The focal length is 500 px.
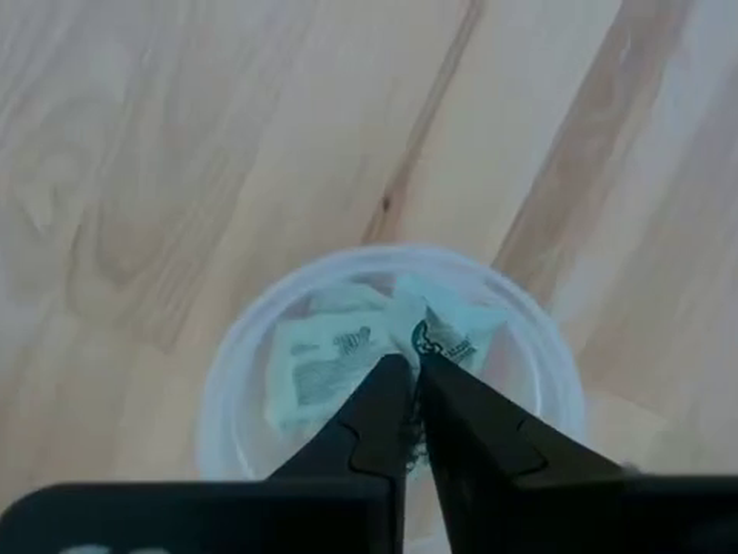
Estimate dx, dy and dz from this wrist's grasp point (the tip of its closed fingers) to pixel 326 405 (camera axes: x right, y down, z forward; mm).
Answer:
(-22, 18, 39)

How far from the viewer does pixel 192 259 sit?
7.02 inches

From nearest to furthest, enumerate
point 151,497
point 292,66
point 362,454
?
1. point 151,497
2. point 362,454
3. point 292,66

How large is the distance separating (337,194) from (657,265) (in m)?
0.122

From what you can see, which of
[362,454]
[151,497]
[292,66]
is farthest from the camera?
[292,66]

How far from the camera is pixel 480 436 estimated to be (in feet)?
0.226

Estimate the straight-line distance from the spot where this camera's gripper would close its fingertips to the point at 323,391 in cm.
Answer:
4.6

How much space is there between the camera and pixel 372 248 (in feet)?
0.585

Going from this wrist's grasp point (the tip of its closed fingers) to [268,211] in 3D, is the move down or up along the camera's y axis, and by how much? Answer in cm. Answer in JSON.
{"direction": "up", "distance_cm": 4.3}

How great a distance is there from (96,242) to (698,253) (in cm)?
22.1

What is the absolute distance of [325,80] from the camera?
0.169m

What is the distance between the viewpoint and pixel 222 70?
16.7cm

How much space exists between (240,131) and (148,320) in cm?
7.7

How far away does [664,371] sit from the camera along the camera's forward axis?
195 mm

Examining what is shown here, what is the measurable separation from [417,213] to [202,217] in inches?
3.01

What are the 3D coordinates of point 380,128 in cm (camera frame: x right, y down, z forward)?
(0.4, -5.1, 17.3)

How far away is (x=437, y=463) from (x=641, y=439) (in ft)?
0.489

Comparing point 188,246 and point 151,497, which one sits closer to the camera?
point 151,497

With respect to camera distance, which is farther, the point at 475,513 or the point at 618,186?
the point at 618,186

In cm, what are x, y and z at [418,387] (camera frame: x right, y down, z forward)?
(1.0, 2.3, 10.3)

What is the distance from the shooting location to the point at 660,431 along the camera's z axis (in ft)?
0.656

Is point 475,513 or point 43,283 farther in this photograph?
point 43,283

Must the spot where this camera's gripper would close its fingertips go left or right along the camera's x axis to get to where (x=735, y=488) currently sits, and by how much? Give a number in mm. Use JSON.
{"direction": "right", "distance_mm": 17}

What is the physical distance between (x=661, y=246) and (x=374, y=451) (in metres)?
0.166

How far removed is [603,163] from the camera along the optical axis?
0.586 ft

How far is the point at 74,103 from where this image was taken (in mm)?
167

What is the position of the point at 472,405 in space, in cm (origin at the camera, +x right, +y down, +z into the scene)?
(1.6, 2.0, 7.9)
